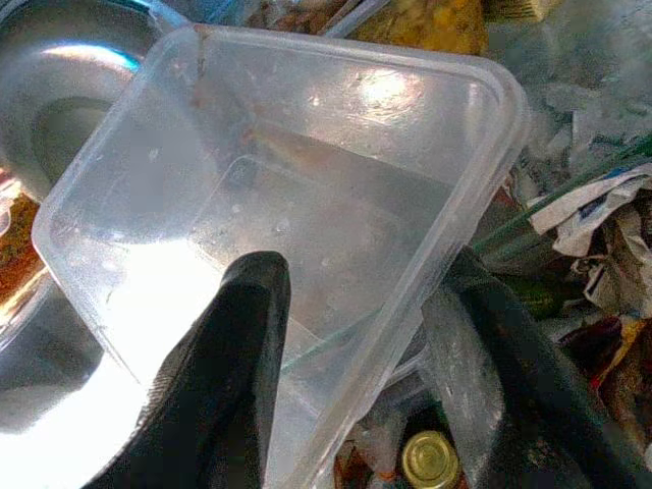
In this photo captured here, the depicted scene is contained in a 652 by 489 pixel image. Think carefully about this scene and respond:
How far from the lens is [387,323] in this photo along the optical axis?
91 millimetres

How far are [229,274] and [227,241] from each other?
130 millimetres

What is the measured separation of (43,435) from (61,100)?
0.198 m

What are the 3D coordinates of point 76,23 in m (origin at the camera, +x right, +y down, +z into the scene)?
(-0.117, -0.103, 0.197)

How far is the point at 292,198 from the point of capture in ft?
0.659

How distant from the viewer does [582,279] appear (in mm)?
241

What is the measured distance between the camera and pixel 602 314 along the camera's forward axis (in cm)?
26.0

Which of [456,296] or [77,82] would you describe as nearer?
[456,296]

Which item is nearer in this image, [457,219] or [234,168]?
[457,219]

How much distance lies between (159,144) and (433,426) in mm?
253

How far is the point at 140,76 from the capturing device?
20.4cm

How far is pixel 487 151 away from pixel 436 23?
15.4cm

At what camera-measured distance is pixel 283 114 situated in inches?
8.14

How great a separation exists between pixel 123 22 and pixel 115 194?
0.083 metres

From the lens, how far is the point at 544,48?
0.238 meters

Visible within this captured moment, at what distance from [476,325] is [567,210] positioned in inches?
7.50

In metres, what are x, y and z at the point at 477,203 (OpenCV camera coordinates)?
(0.034, -0.008, 0.091)

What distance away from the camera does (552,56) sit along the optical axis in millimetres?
243

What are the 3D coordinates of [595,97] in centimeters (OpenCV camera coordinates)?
(16.4, -8.5, 24.5)

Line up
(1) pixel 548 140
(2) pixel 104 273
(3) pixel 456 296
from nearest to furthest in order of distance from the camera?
(3) pixel 456 296, (2) pixel 104 273, (1) pixel 548 140

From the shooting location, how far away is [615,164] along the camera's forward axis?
0.219 metres

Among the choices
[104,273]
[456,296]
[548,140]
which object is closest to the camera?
[456,296]
